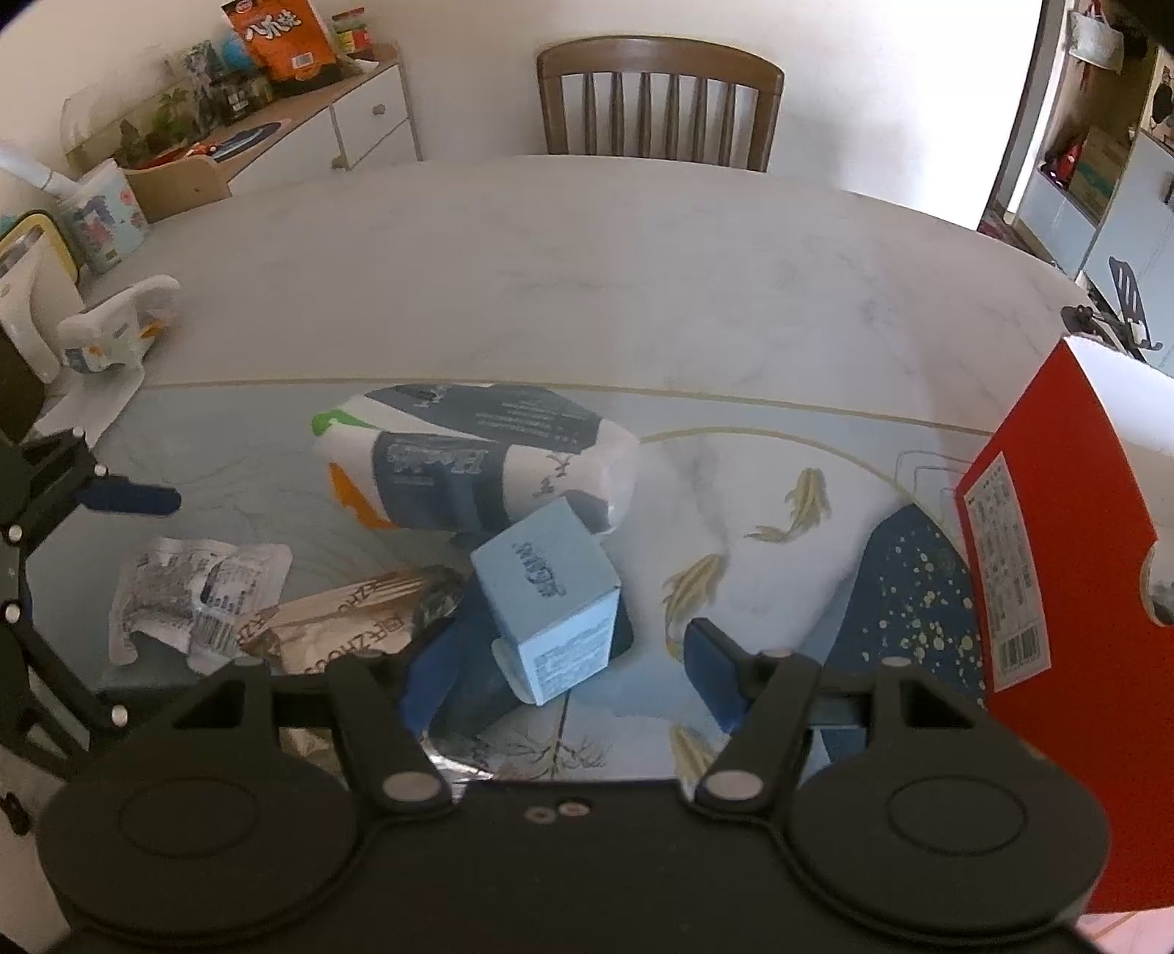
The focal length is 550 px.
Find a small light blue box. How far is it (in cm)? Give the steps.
Location: (548, 577)
Edge pixels: (499, 631), (610, 565)
Size in pixels = sqrt((610 - 499)^2 + (631 - 565)^2) = 129 px
Real size: about 3.3 cm
Depth = focal length * real size / size in pixels = 550 * 3.3 / 129 = 14.1 cm
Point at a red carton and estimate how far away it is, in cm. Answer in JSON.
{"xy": [1041, 475], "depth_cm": 15.8}
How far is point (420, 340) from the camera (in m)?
0.300
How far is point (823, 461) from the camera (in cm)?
24.4
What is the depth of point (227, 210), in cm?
45.5
